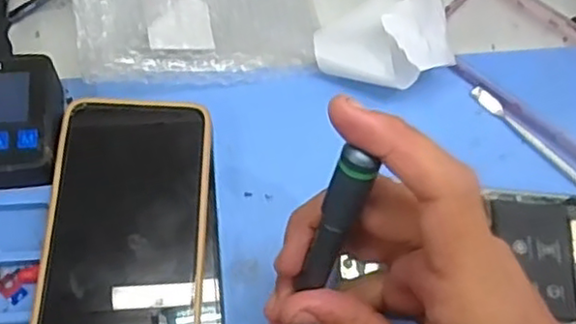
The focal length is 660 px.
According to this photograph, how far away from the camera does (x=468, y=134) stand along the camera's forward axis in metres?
0.39

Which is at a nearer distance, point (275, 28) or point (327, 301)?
point (327, 301)

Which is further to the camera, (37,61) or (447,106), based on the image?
(447,106)

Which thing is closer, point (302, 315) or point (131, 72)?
point (302, 315)

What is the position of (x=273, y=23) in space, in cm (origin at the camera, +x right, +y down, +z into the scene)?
(-0.9, -8.3, 39.5)

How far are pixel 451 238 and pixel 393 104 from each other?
0.18 metres

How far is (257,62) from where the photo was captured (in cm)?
39.2

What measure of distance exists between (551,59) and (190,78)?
220 millimetres

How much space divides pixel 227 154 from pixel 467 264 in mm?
171

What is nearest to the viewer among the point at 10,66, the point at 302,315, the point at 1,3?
the point at 302,315

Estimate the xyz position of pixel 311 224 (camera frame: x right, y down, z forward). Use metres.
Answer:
(0.009, 0.025, 0.273)

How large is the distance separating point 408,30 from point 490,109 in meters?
0.08

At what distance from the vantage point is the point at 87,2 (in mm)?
352

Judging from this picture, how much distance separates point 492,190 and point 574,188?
0.04 metres

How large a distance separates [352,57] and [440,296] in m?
0.18

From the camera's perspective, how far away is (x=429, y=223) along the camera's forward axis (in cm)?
23.1

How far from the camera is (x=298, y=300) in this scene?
0.28m

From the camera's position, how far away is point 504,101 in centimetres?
39.8

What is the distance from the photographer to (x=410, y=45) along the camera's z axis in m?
0.35

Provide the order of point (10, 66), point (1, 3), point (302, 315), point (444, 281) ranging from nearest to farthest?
point (444, 281)
point (302, 315)
point (10, 66)
point (1, 3)

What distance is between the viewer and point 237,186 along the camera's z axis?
362mm

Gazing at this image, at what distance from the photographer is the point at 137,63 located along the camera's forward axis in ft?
1.18

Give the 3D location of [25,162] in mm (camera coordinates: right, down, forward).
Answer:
(-132, 0, 320)
